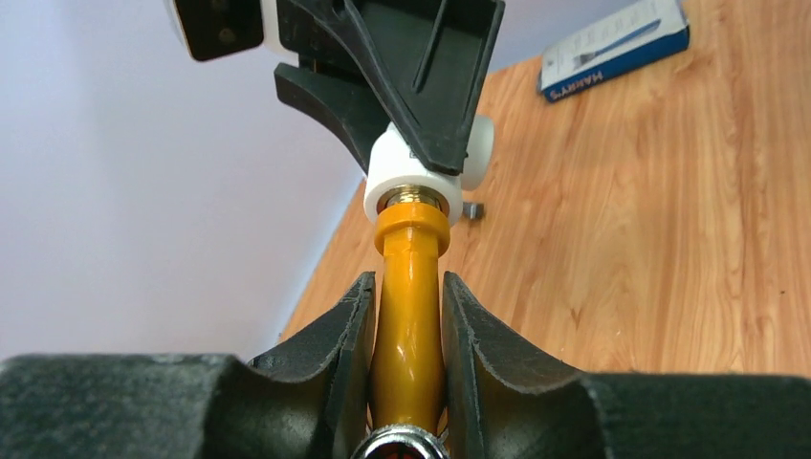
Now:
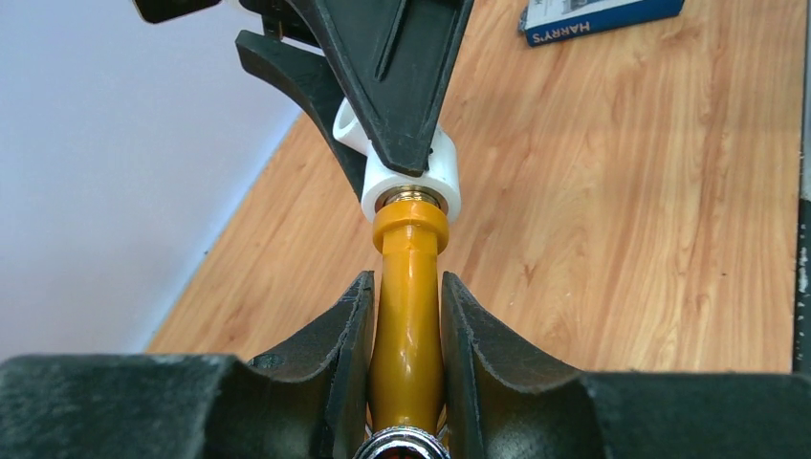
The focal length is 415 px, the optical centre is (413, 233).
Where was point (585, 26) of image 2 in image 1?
[598, 75]
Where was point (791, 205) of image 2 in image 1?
out of view
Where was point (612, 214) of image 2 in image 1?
[652, 247]
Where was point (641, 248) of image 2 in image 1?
[687, 276]
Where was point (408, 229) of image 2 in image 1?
moved
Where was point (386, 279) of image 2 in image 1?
moved
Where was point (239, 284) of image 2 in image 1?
hidden
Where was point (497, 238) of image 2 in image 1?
[541, 286]
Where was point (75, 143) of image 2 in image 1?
[169, 251]
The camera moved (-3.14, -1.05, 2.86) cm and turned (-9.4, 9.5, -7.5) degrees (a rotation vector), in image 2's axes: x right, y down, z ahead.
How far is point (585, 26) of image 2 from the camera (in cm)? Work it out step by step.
In image 1: (598, 75)
Lens distortion: small
With the camera's turn undone = (598, 75) rotated by (9.4, -9.5, 7.5) degrees = (554, 27)
Disparity in x = 554 - 585 = -31 px
Pixels from centre = 554 - 413 = 141 px
Depth = (focal length · move right - pixels from centre · move ahead) / disparity = (415 · (-3.14) - 141 · 2.86) / (-31) = (-1303.1 - 403.26) / (-31) = -1706.36 / (-31) = 55.0 cm
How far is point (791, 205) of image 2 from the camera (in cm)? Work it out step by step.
In image 1: out of view, so can't triangulate
Estimated depth ≈ 34.9 cm
